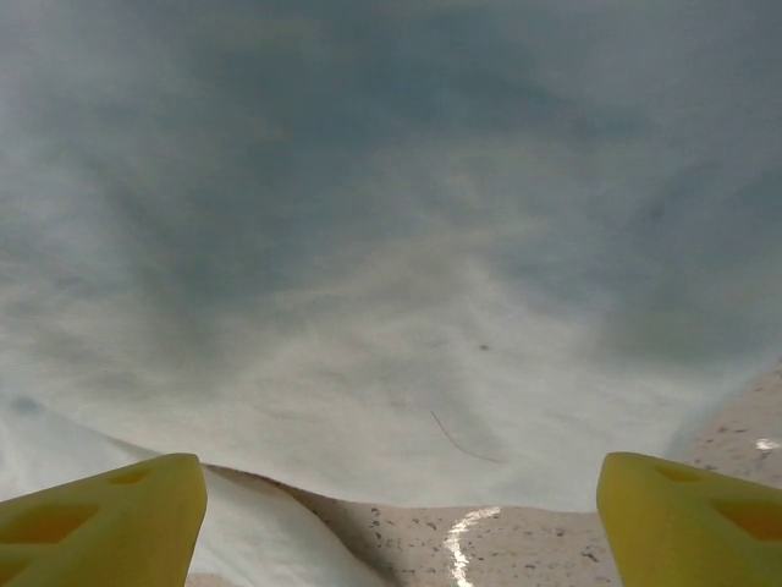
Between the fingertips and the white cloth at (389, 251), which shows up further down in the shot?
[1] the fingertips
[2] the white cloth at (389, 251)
1
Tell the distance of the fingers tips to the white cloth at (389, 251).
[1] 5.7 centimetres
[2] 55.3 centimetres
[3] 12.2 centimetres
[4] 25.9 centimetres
1
